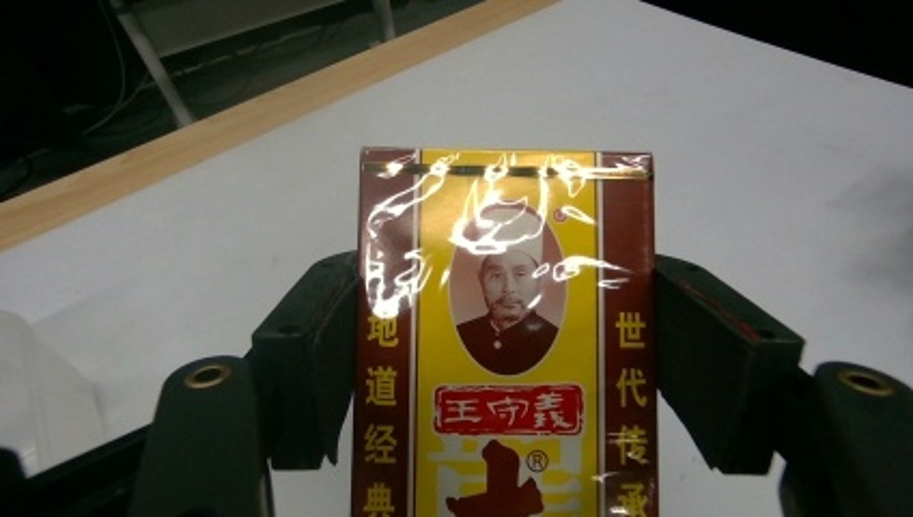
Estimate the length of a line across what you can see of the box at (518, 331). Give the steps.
Physical size ~ 5.1 cm
Edge pixels: (358, 331), (651, 331)
Size in the image = 651 - 358 = 293 px
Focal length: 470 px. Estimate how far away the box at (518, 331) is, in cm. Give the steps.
Distance = focal length * physical size / size in the image = 470 * 5.1 / 293 = 8.2 cm
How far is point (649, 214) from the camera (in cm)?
8.5
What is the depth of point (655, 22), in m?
0.421
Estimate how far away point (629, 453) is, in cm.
7.9
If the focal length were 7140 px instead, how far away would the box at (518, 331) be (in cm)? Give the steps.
Distance = focal length * physical size / size in the image = 7140 * 5.1 / 293 = 124.3 cm
